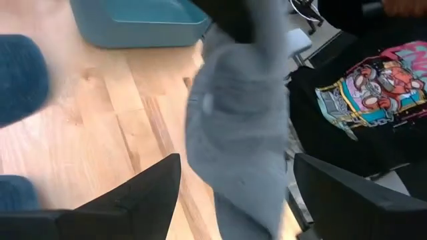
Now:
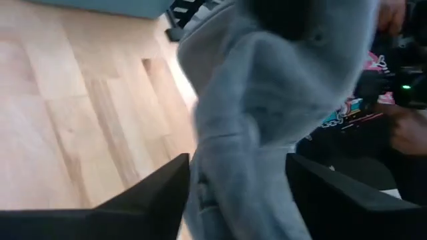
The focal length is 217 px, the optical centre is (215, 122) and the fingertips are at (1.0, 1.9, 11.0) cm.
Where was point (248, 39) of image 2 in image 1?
[217, 50]
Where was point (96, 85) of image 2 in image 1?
[149, 101]
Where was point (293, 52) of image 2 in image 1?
[244, 52]
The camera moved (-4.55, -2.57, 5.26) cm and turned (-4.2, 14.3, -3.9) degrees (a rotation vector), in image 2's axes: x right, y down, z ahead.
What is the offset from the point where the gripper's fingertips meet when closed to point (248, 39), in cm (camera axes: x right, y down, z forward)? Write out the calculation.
In image 1: (217, 50)
Lens distortion: small
Corrected for the turn = (217, 50) rotated by (4.2, -14.3, 3.9) degrees = (167, 28)
Parallax in x = 167 - 248 = -81 px
Pixels from centre = 167 - 215 = -48 px
Depth = (focal length * move right - pixels from centre * move ahead) / parallax = (217 * (-4.55) - (-48) * 5.26) / (-81) = (-987.35 - (-252.48)) / (-81) = -734.87 / (-81) = 9.1 cm
Right of the camera = (x - centre x) * depth / focal length = (248 - 215) * 9.1 / 217 = 1.4 cm
Down from the camera = (y - centre y) * depth / focal length = (39 - 122) * 9.1 / 217 = -3.5 cm
Offset = (right, down, depth) - fingertips = (1.4, -3.5, 9.1) - (1.0, 1.9, 11.0) = (0.4, -5.4, -1.9) cm
Between the fingers? no
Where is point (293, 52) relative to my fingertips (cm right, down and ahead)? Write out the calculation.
In image 1: (244, 52)
Lens distortion: small
Corrected for the turn = (244, 52) rotated by (4.2, -14.3, 3.9) degrees = (195, 35)
Parallax in x = 195 - 293 = -98 px
Pixels from centre = 195 - 215 = -20 px
Depth = (focal length * move right - pixels from centre * move ahead) / parallax = (217 * (-4.55) - (-20) * 5.26) / (-98) = (-987.35 - (-105.2)) / (-98) = -882.15 / (-98) = 9.0 cm
Right of the camera = (x - centre x) * depth / focal length = (293 - 215) * 9.0 / 217 = 3.2 cm
Down from the camera = (y - centre y) * depth / focal length = (52 - 122) * 9.0 / 217 = -2.9 cm
Offset = (right, down, depth) - fingertips = (3.2, -2.9, 9.0) - (1.0, 1.9, 11.0) = (2.2, -4.8, -2.0) cm
Between the fingers? no
